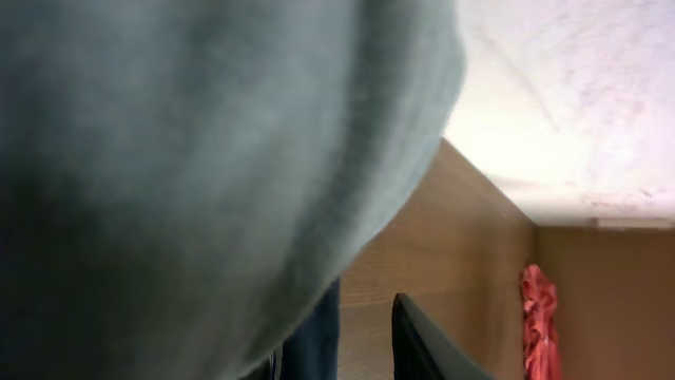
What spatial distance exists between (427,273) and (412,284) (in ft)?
0.106

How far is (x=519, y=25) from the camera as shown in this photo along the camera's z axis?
6.99 inches

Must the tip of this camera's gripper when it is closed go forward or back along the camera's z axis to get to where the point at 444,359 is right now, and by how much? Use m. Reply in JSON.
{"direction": "back", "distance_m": 0.035}

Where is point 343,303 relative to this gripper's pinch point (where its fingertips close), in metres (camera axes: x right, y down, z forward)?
(0.003, 0.030, 0.100)

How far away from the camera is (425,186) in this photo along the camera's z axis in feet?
1.003

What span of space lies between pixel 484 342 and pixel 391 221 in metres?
0.311

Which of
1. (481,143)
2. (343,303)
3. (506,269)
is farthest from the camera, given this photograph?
(506,269)

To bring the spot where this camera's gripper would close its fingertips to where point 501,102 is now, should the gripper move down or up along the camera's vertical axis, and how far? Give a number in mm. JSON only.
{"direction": "up", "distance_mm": 102}

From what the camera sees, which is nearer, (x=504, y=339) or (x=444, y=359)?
(x=444, y=359)

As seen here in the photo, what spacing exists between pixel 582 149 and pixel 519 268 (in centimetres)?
43.4

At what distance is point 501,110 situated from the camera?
279mm

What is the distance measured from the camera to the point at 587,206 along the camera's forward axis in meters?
0.680

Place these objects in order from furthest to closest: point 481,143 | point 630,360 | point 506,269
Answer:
point 630,360
point 506,269
point 481,143

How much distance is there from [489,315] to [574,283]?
0.541 meters

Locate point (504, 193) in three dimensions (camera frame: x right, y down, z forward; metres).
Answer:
(0.298, 0.005, 0.615)

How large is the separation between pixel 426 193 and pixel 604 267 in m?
0.793

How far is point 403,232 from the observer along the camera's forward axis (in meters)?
0.265

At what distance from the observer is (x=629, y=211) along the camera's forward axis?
2.320ft

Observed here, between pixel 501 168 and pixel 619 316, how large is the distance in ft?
2.069

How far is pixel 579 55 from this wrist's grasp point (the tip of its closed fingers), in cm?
21.1

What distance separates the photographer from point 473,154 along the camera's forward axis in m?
0.402

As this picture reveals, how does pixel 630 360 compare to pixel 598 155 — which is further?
pixel 630 360

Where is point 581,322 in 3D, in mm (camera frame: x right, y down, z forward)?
(595, 322, 831)

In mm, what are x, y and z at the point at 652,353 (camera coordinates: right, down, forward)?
(672, 348, 730)

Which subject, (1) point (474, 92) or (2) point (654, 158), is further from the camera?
(2) point (654, 158)

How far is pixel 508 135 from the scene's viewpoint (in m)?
0.334

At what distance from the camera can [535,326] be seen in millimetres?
744
